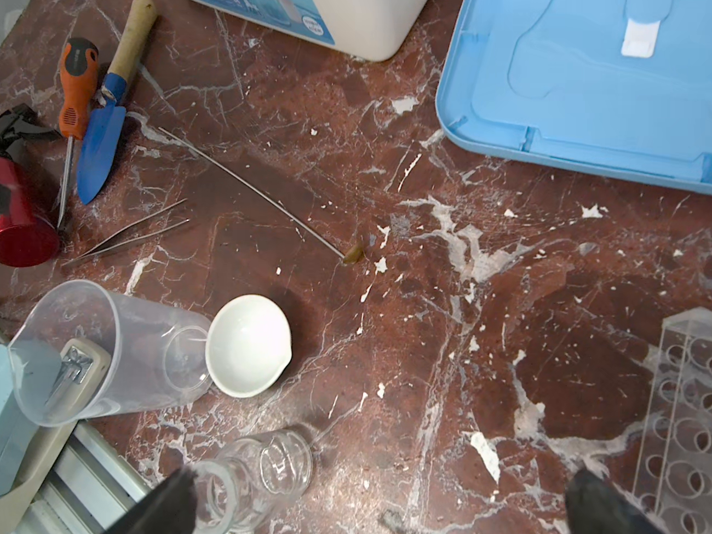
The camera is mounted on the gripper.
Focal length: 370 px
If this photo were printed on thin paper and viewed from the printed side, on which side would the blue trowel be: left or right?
left
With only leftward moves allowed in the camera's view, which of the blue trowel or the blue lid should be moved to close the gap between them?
the blue lid
